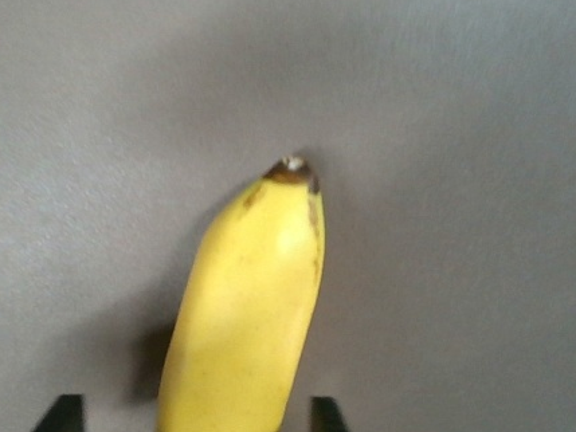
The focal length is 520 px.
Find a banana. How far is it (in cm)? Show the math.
Location: (243, 319)
Endpoints: (170, 346), (296, 366)
Size in pixels = sqrt((296 - 170)^2 + (366 - 346)^2) = 128 px
True size: about 3.5 cm
Distance = focal length * true size / size in pixels = 520 * 3.5 / 128 = 14.2 cm
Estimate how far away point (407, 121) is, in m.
0.160
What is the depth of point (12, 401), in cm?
17.7
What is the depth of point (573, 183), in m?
0.164
